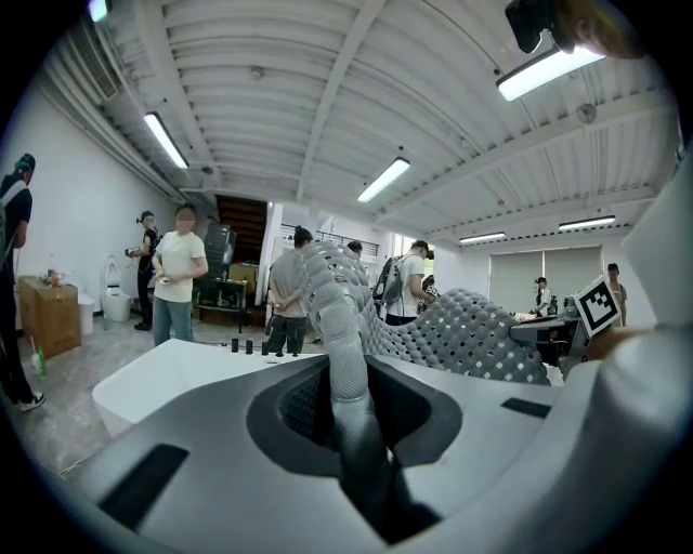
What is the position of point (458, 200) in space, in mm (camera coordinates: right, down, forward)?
(2010, -1357, 2537)

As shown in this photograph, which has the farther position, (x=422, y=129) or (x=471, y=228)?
(x=471, y=228)

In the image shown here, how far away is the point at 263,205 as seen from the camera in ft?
10.860

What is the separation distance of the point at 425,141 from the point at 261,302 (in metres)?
3.826

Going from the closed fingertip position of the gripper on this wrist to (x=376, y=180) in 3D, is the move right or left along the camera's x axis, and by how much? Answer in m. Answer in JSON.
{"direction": "right", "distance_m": 0.359}

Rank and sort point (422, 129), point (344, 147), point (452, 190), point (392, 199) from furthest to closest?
point (392, 199) > point (452, 190) > point (344, 147) > point (422, 129)

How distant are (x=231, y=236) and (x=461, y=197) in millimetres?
4564

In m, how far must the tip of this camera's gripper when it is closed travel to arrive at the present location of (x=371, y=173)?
2.763

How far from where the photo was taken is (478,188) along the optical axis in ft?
6.700

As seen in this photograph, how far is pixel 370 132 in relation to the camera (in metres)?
1.525

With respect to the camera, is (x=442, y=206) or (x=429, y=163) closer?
(x=429, y=163)

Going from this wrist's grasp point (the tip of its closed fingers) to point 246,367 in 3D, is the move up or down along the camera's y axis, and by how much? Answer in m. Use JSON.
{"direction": "down", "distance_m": 0.445}

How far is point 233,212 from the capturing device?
3.264 metres

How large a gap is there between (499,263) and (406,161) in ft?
16.242

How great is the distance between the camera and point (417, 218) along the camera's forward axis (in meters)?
3.639

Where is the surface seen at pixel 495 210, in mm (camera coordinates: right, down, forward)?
(2846, -1247, 2439)

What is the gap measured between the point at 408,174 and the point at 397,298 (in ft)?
6.414

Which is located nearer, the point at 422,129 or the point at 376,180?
the point at 422,129

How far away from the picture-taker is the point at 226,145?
5.458 ft

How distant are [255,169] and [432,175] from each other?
2621mm

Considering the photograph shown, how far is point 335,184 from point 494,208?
3.062 metres

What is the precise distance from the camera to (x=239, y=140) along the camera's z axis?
1.609 meters

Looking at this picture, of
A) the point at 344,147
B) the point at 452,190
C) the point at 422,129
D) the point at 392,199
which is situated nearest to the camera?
the point at 422,129

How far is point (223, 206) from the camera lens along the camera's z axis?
9.884 ft

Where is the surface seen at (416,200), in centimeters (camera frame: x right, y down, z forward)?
(114.4, -125.8, 254.1)

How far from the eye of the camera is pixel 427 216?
3.478 metres

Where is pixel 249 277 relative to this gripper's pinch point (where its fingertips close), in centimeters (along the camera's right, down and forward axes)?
(-193.6, 0.9, 278.3)
